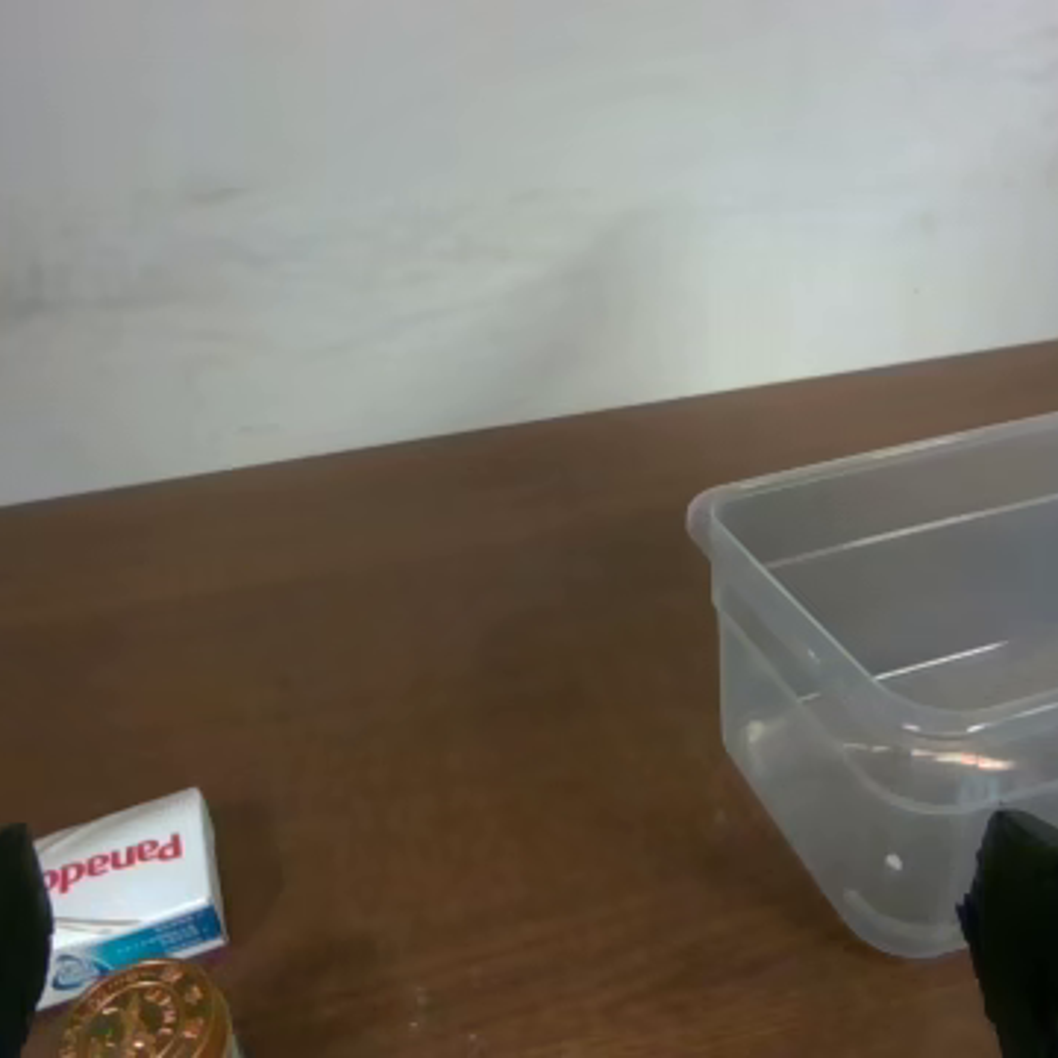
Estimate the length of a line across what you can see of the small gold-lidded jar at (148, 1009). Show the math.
Actual size ≈ 3.8 cm
Edge pixels: (72, 1009), (227, 1009)
Size in pixels = 227 - 72 = 155 px
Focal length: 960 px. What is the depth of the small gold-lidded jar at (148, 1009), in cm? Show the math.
Distance from the camera = focal length * actual size / size in pixels = 960 * 3.8 / 155 = 23.5 cm
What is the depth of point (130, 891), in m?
0.284
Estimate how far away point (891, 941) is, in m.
0.271
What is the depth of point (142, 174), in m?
0.527
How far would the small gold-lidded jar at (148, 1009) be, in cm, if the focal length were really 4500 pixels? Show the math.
Distance from the camera = focal length * actual size / size in pixels = 4500 * 3.8 / 155 = 110.3 cm
